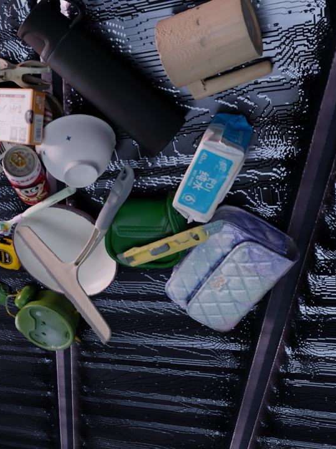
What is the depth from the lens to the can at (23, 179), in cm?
86.3
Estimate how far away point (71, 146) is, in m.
0.786
